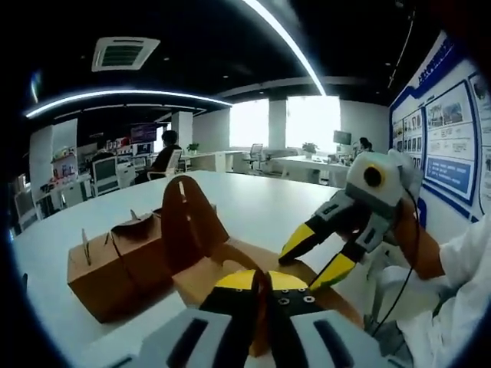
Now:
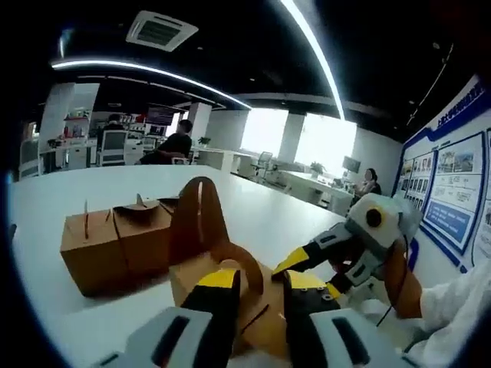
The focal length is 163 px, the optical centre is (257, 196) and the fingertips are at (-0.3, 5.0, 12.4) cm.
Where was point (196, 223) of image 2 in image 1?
[189, 228]
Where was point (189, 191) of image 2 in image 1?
[171, 194]
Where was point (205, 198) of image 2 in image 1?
[189, 198]
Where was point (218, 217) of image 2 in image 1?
[210, 217]
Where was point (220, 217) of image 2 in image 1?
[213, 216]
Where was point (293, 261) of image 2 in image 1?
[299, 240]
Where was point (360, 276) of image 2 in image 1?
[372, 241]
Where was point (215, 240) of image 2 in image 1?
[213, 242]
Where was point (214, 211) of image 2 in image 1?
[204, 212]
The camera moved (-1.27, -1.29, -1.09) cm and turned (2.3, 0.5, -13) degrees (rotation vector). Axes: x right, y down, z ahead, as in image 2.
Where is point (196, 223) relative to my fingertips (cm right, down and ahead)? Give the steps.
Match in image 1: (189, 228)
Lens distortion: too large to triangulate
Depth ≈ 15.6 cm
Right of the camera ≈ -6.2 cm
Down from the camera ≈ 2.8 cm
Offset = (right, down, depth) - fingertips = (-6.2, 2.8, 15.6) - (-0.3, 5.0, 12.4) = (-5.9, -2.2, 3.2) cm
Would the fingertips close on that exact spot? no
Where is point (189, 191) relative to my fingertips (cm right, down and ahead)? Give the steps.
Match in image 1: (171, 194)
Lens distortion: too large to triangulate
Depth ≈ 14.5 cm
Right of the camera ≈ -6.4 cm
Down from the camera ≈ -0.5 cm
Offset = (right, down, depth) - fingertips = (-6.4, -0.5, 14.5) - (-0.3, 5.0, 12.4) = (-6.1, -5.5, 2.1) cm
Would the fingertips close on that exact spot? no
